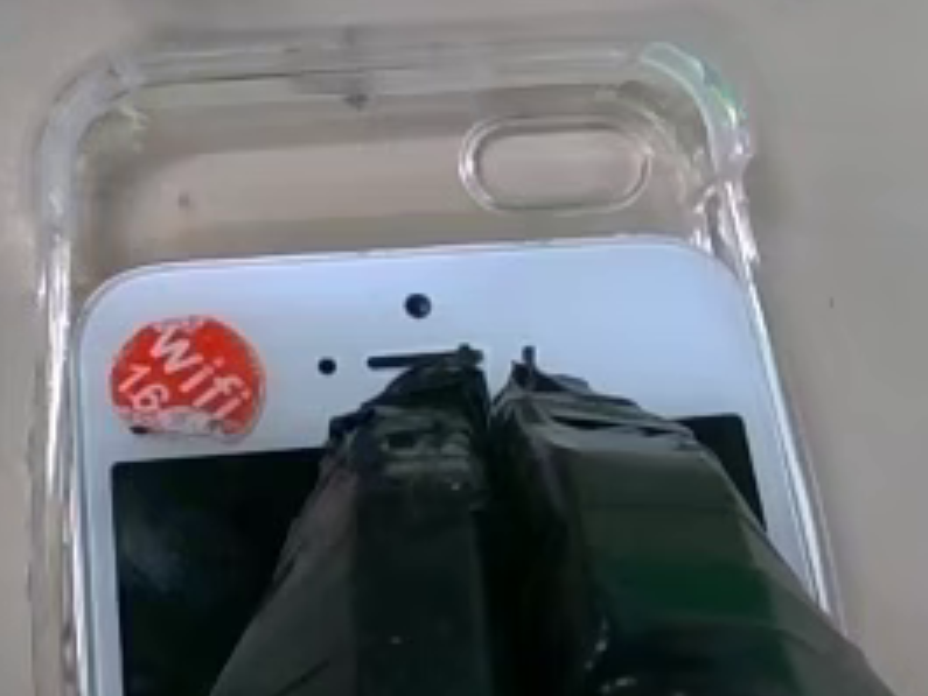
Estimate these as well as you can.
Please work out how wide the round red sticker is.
1.1 centimeters
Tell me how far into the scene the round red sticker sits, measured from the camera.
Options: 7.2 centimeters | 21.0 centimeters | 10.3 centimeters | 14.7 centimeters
10.3 centimeters
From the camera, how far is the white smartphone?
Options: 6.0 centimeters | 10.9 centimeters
10.9 centimeters
